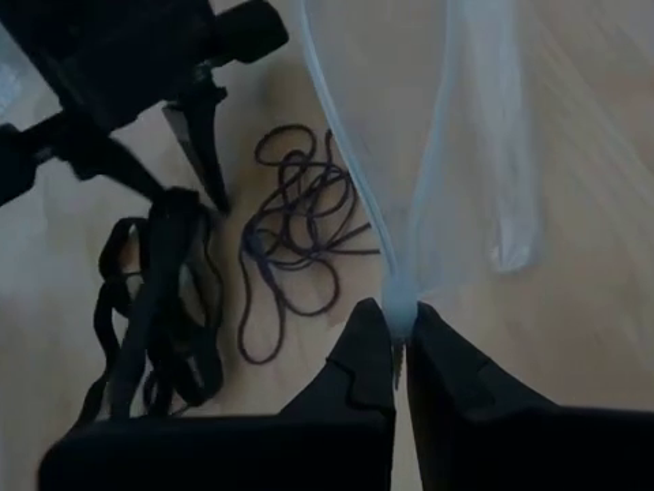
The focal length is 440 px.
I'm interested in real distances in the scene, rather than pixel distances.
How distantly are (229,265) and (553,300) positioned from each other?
188mm

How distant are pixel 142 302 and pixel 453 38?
0.774ft

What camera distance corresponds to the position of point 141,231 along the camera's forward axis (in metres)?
0.31

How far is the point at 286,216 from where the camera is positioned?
270mm

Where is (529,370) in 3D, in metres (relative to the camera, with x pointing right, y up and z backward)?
(0.092, -0.057, -0.195)

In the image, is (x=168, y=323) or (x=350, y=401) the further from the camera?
(x=168, y=323)

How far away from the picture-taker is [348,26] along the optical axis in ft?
0.91

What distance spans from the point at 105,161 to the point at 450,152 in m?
0.18

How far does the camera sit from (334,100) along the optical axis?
26.9 cm

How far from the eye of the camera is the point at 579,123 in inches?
8.07

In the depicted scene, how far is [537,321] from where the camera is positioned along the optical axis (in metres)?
0.20

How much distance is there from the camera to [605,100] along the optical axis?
0.20m

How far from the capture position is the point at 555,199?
8.02 inches

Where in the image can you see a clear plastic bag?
(457, 162)

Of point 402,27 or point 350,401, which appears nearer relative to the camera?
point 350,401

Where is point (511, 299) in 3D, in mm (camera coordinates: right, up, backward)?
(87, -25, -204)

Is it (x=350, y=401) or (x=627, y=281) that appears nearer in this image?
(x=350, y=401)

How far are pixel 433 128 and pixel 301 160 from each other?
3.26 inches
